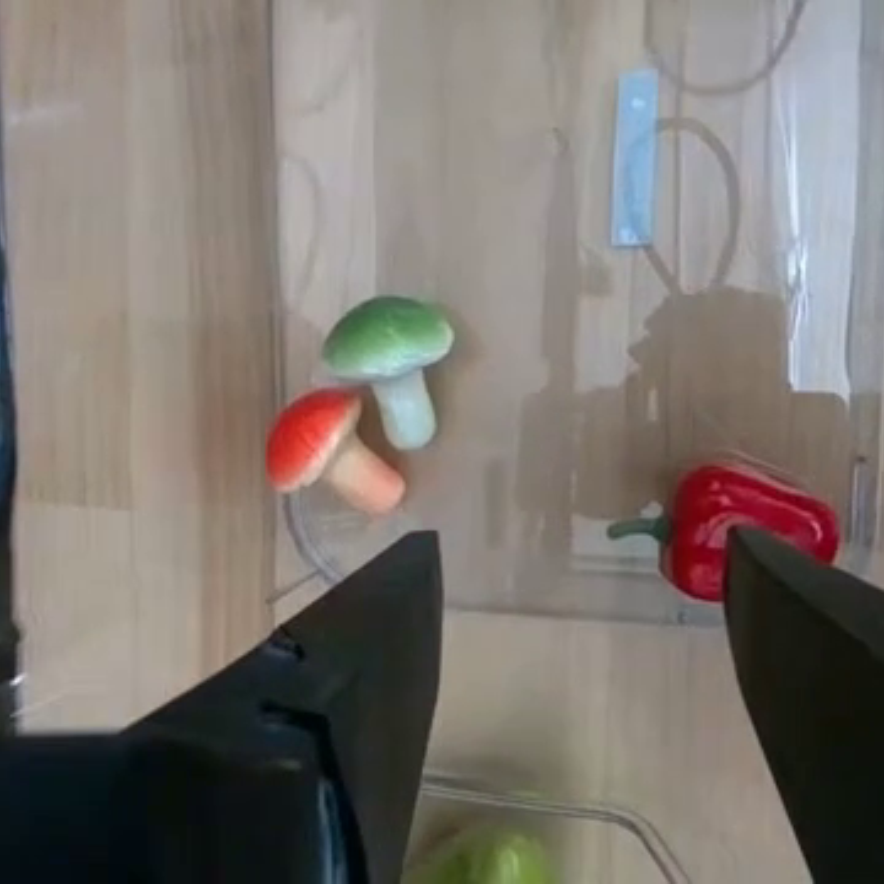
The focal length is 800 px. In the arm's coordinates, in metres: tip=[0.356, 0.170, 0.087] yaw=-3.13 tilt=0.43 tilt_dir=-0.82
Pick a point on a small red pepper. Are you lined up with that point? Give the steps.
Small red pepper: at (732, 492)
Going straight down, the gripper lands at: (647, 508)
Offset right in the picture ~ 0.019 m
Offset up in the picture ~ 0.007 m
Picture right, in the arm's axes = (cos(yaw), sin(yaw)) = (cos(-3.13), sin(-3.13)) = (-1.000, -0.012)
Picture up, in the arm's axes = (-sin(yaw), cos(yaw)) = (0.012, -1.000)
Move = offset right * picture right + offset up * picture up = 0.019 * (-1.000, -0.012) + 0.007 * (0.012, -1.000) = (-0.019, -0.007) m
Target = tip + move = (0.356, 0.170) + (-0.019, -0.007) = (0.337, 0.163) m
Length of the move = sqrt((-0.019)**2 + (-0.007)**2) = 0.02025 m
Lined up (within 0.02 m)? 0.02025 >= 0.02, so no
